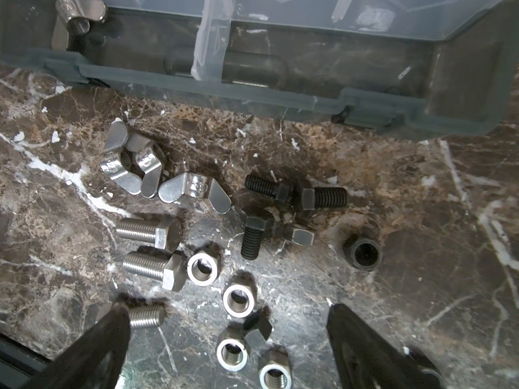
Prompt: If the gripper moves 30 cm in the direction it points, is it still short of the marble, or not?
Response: No.

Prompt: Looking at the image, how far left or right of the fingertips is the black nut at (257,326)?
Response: 1.9 cm right.

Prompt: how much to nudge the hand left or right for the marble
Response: 19.7 cm left.

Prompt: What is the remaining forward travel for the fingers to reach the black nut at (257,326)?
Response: Roughly 3.6 cm.

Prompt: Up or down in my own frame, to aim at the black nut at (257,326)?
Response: Down.

